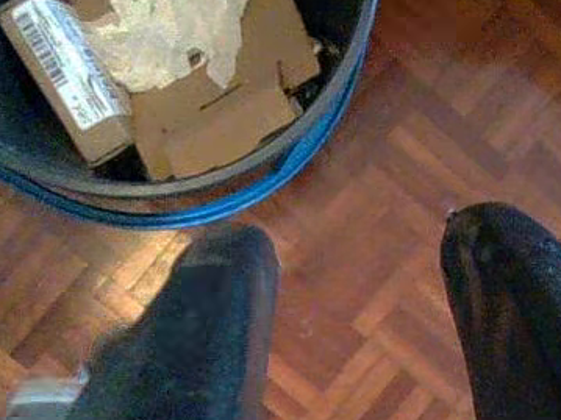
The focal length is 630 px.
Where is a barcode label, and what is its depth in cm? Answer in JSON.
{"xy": [60, 44], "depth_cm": 44.1}
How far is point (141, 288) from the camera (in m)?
0.633
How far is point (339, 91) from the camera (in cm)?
41.2
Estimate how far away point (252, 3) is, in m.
0.453
